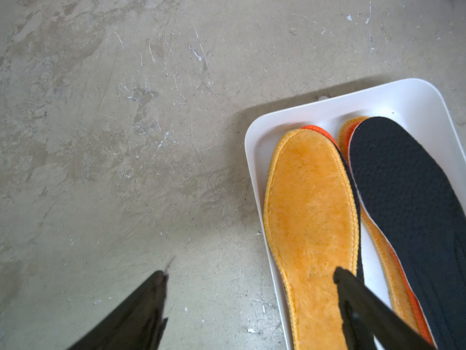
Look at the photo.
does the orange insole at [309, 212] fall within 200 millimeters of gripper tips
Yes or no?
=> Yes.
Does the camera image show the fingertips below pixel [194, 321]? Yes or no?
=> No.
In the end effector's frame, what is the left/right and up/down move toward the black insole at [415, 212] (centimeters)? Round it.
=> Shift 15 centimeters to the right and 2 centimeters down.
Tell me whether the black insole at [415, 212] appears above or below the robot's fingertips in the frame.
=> In the frame, the black insole at [415, 212] is above the robot's fingertips.
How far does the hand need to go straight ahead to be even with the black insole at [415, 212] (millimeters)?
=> Estimated 80 millimeters.
